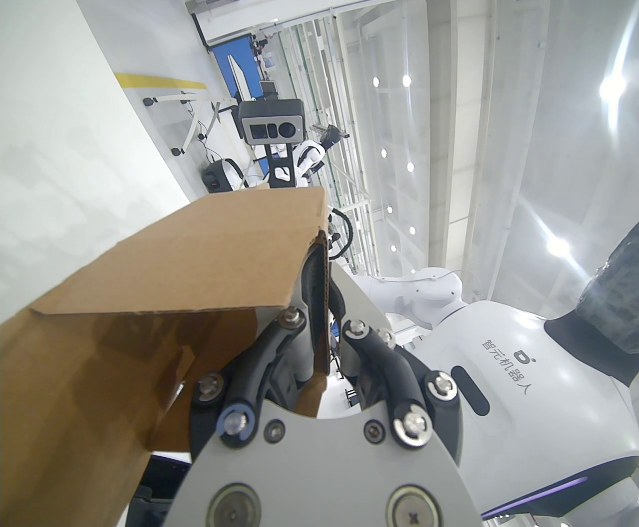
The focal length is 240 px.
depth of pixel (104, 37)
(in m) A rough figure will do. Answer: 1.47 meters
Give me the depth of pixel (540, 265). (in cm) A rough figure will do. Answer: 406 centimeters
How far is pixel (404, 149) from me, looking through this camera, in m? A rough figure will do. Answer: 5.33 meters
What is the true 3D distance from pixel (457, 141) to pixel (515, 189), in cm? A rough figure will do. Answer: 130 centimeters
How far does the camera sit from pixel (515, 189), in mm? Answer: 3923 millimeters
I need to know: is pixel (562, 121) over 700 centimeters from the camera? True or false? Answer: false
